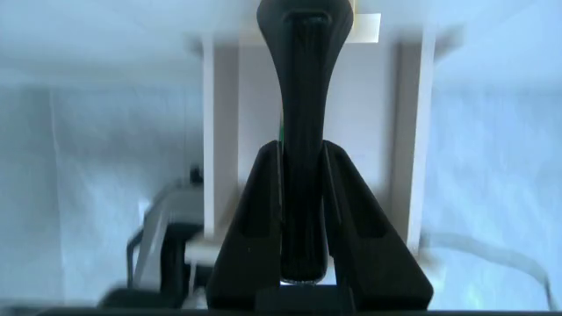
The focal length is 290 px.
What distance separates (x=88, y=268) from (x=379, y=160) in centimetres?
126.8

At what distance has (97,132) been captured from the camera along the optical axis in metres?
1.015

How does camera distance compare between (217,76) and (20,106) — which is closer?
(217,76)

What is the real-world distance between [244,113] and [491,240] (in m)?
0.819

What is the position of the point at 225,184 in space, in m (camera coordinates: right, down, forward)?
(-0.102, 0.051, 0.536)

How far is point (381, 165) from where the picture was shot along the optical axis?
21.34 inches

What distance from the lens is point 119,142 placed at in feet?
3.296

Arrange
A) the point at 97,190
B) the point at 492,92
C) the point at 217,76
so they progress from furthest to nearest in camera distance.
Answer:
the point at 97,190 > the point at 492,92 > the point at 217,76

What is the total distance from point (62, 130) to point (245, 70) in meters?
0.873

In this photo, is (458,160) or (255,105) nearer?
(255,105)

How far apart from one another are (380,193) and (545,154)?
58.8cm

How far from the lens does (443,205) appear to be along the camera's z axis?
0.837 metres

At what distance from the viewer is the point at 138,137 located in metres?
0.987

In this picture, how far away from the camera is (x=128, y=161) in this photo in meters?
1.011

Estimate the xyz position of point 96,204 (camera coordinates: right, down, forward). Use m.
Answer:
(-0.705, 0.182, 1.093)

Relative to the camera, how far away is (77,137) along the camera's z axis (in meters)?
1.034

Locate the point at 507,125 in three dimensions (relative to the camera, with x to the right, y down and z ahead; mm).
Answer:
(620, -88, 770)

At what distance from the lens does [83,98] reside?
3.297ft

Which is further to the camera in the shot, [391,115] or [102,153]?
[102,153]

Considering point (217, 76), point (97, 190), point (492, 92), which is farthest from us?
point (97, 190)

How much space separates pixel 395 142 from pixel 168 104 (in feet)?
2.407

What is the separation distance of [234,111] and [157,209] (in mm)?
419

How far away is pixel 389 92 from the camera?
1.688 feet
